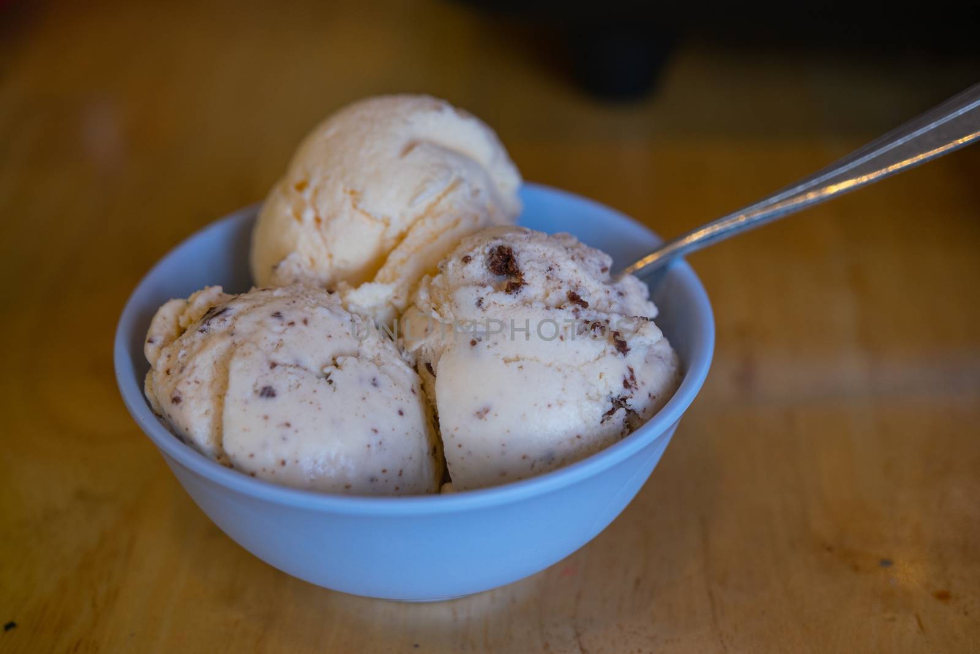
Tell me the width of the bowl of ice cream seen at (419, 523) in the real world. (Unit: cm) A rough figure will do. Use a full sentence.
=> The width of the bowl of ice cream seen at (419, 523) is 10 cm.
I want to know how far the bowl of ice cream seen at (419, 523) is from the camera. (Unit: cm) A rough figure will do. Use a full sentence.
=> Seen from the camera, the bowl of ice cream seen at (419, 523) lies at a depth of 24 cm.
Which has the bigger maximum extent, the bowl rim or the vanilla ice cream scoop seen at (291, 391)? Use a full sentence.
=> Taking the bowl rim and the vanilla ice cream scoop seen at (291, 391) at their real sizes, the bigger is the bowl rim.
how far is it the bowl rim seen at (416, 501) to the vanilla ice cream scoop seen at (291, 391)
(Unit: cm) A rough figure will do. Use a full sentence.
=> The distance from the bowl rim seen at (416, 501) to the vanilla ice cream scoop seen at (291, 391) is 4 cm.
